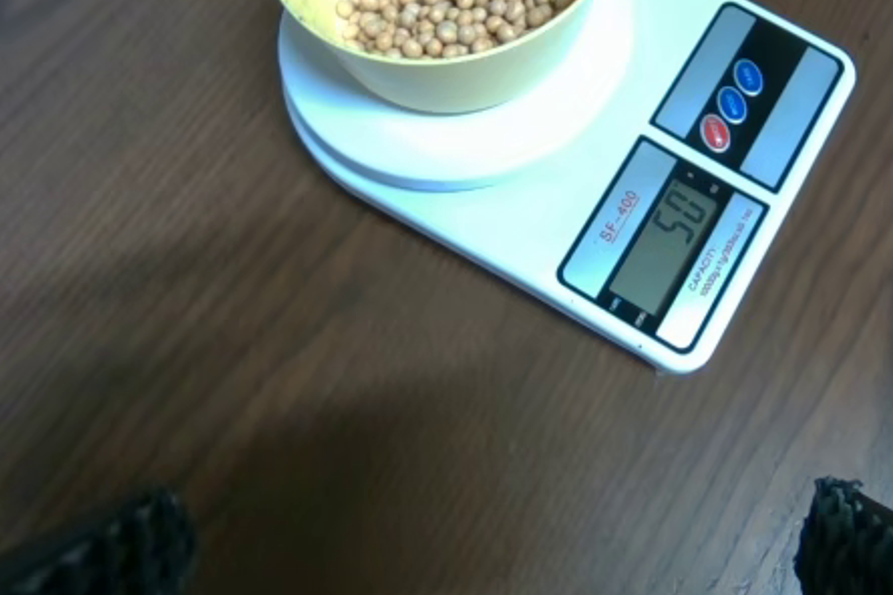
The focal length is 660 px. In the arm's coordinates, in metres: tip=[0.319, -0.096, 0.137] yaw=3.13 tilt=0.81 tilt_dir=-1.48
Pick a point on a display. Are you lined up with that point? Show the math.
Display: pixel (682, 216)
Where the gripper would land if lowered vertically: (541, 532)
Gap right in the image ≈ 0.056 m
Gap up in the image ≈ 0.112 m
Image right, in the arm's axes = (cos(yaw), sin(yaw)) = (cos(3.13), sin(3.13)) = (-1.000, 0.012)
Image up, in the arm's axes = (-sin(yaw), cos(yaw)) = (-0.012, -1.000)
Move = gap right × image right + gap up × image up = 0.056 × (-1.000, 0.012) + 0.112 × (-0.012, -1.000) = (-0.057, -0.111) m
New position = tip + move = (0.319, -0.096) + (-0.057, -0.111) = (0.262, -0.207) m
Distance to move = √((-0.057)² + (-0.111)²) = 0.125 m
Lined up (within 0.02 m)? 0.125 ≥ 0.02, so no
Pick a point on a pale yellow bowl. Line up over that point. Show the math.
Pale yellow bowl: pixel (467, 83)
Where the gripper would land if lowered vertically: (541, 532)
Gap right in the image ≈ -0.019 m
Gap up in the image ≈ 0.138 m
Image right, in the arm's axes = (cos(yaw), sin(yaw)) = (cos(3.13), sin(3.13)) = (-1.000, 0.012)
Image up, in the arm's axes = (-sin(yaw), cos(yaw)) = (-0.012, -1.000)
Move = gap right × image right + gap up × image up = -0.019 × (-1.000, 0.012) + 0.138 × (-0.012, -1.000) = (0.017, -0.138) m
New position = tip + move = (0.319, -0.096) + (0.017, -0.138) = (0.336, -0.234) m
Distance to move = √(0.017² + (-0.138)²) = 0.139 m
Lined up to begin with (within 0.02 m)? 0.139 ≥ 0.02, so no
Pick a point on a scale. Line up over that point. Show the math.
Scale: pixel (610, 187)
Where the gripper would land if lowered vertically: (541, 532)
Gap right in the image ≈ 0.029 m
Gap up in the image ≈ 0.122 m
Image right, in the arm's axes = (cos(yaw), sin(yaw)) = (cos(3.13), sin(3.13)) = (-1.000, 0.012)
Image up, in the arm's axes = (-sin(yaw), cos(yaw)) = (-0.012, -1.000)
Move = gap right × image right + gap up × image up = 0.029 × (-1.000, 0.012) + 0.122 × (-0.012, -1.000) = (-0.030, -0.122) m
New position = tip + move = (0.319, -0.096) + (-0.030, -0.122) = (0.289, -0.218) m
Distance to move = √((-0.030)² + (-0.122)²) = 0.126 m
Lined up to begin with (within 0.02 m)? 0.126 ≥ 0.02, so no
